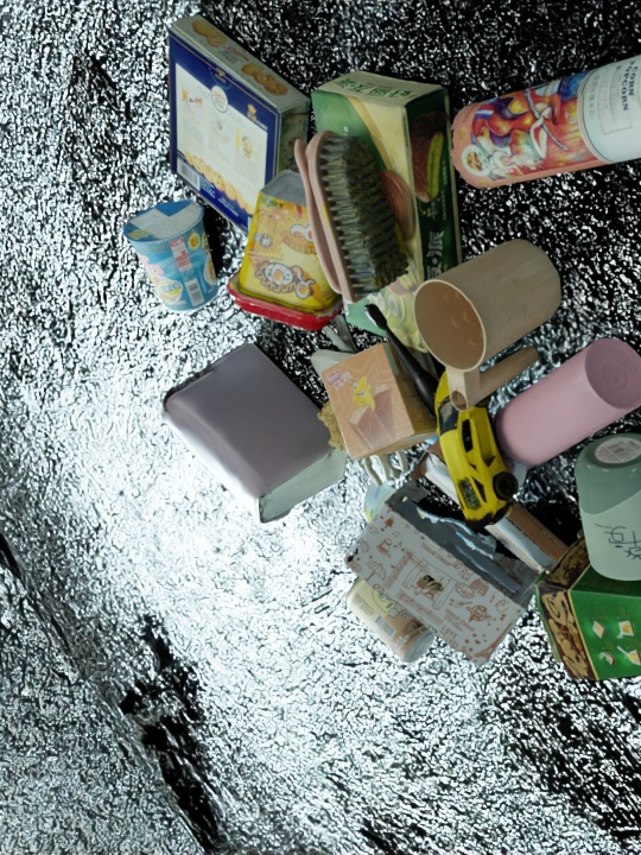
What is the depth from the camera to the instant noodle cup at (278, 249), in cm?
108.7
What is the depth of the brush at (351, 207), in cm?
94.8
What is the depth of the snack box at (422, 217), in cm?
100.2
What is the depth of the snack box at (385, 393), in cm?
107.7
